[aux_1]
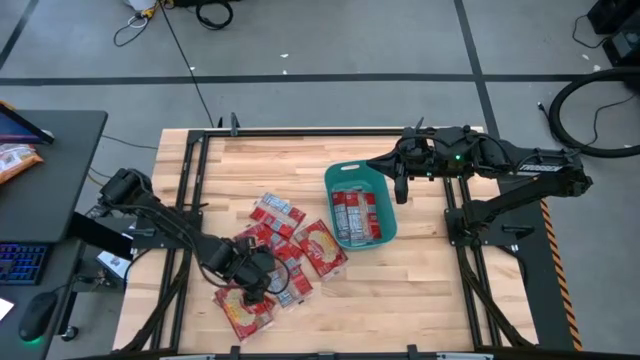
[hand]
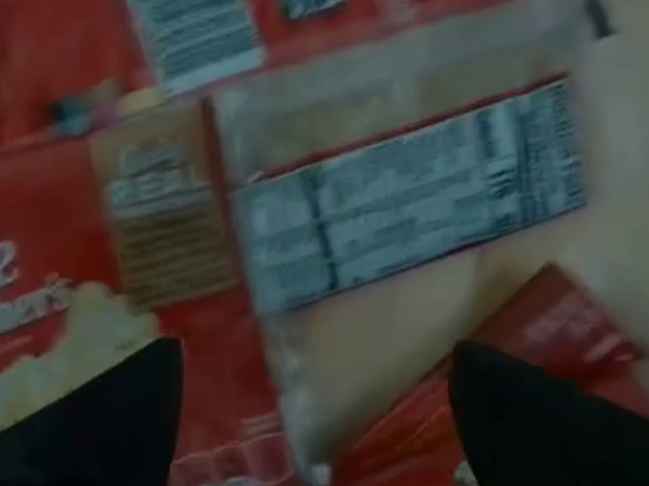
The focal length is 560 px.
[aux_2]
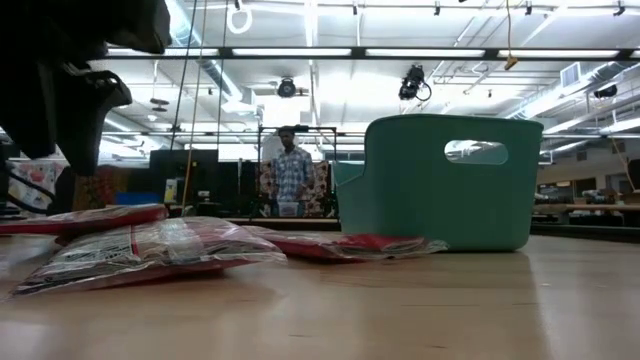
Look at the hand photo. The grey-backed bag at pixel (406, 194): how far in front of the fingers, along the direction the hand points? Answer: 0.059 metres
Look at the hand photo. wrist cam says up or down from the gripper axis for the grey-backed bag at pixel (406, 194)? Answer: up
